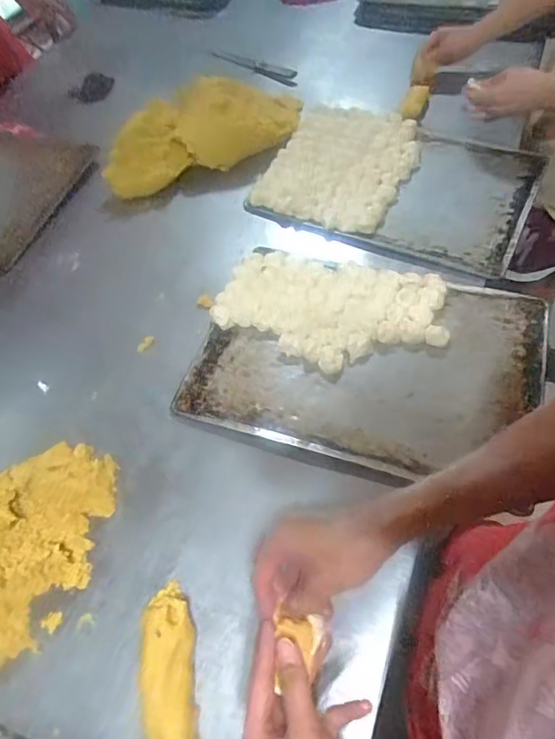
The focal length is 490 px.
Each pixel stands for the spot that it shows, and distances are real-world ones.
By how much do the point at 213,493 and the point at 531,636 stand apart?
374 millimetres

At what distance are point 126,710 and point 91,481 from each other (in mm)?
236

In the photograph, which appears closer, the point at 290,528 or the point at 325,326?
the point at 290,528

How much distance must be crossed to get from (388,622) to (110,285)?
639mm

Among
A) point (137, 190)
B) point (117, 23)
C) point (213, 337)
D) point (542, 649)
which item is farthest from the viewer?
point (117, 23)

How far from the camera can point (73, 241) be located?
0.864 m

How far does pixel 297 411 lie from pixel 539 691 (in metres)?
0.405

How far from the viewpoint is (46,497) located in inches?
22.26

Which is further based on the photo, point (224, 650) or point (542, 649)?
point (224, 650)

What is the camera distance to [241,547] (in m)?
0.556

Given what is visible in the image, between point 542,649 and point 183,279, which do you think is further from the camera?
point 183,279

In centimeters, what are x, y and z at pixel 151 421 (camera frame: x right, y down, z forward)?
(-16.8, 6.9, 64.8)

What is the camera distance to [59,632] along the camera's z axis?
0.513 m

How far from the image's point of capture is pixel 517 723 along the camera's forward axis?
0.284 meters

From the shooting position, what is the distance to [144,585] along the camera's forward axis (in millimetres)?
543

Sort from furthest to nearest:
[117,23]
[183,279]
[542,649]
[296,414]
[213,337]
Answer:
[117,23]
[183,279]
[213,337]
[296,414]
[542,649]

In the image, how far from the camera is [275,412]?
637mm

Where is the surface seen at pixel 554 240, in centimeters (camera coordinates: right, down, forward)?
(58.1, -27.1, 101.9)

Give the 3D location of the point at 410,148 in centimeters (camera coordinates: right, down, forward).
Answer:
(24.3, -40.6, 89.0)

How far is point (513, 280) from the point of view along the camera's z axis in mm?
1112

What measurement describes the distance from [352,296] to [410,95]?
49.4 centimetres

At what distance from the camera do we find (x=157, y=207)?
0.884 m

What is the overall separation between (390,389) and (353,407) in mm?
57
